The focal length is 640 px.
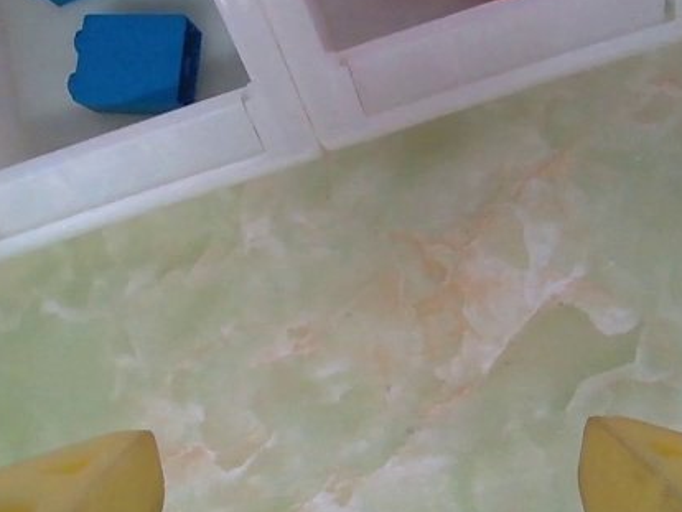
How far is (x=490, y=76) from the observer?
0.178m

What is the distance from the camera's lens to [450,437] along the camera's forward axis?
0.207m

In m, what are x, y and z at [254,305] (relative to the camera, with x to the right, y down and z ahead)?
(-0.029, 0.016, 0.222)

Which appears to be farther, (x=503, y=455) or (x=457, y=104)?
(x=503, y=455)

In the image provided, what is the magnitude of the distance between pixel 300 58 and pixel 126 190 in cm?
6.9

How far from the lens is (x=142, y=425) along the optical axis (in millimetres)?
226

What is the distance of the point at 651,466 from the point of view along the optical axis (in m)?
0.074

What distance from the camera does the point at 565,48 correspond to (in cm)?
17.4

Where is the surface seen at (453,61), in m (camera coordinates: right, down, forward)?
(0.032, -0.054, 0.175)

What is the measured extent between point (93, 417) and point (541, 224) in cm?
16.6

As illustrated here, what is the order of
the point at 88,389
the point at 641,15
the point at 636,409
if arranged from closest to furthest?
the point at 641,15 < the point at 636,409 < the point at 88,389

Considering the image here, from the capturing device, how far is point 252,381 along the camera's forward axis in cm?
22.0

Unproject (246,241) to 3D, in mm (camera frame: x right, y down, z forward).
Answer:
(-33, -6, 224)

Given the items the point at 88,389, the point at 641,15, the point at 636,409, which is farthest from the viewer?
the point at 88,389

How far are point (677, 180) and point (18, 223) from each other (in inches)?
8.14

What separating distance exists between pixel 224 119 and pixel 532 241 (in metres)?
0.104

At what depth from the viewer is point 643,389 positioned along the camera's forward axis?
0.648 ft

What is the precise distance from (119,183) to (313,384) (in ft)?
0.293

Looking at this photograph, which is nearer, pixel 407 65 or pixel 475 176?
pixel 407 65

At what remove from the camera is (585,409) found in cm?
20.0

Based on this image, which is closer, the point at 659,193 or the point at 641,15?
the point at 641,15

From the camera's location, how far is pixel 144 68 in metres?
0.214

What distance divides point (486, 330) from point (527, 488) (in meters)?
0.049
